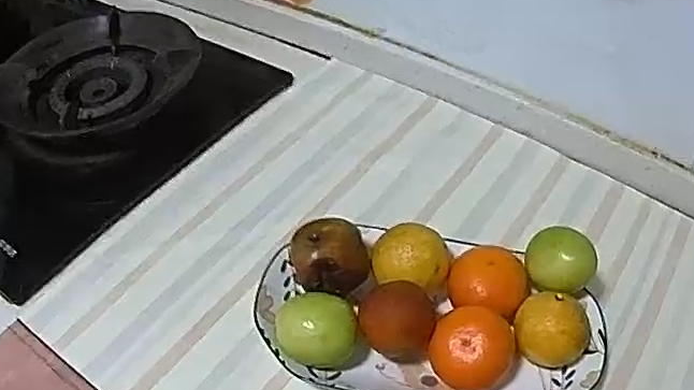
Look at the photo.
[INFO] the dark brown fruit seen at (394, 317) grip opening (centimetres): 5.5
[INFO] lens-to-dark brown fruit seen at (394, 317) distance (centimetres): 45.8
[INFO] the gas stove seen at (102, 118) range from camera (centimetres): 65.1
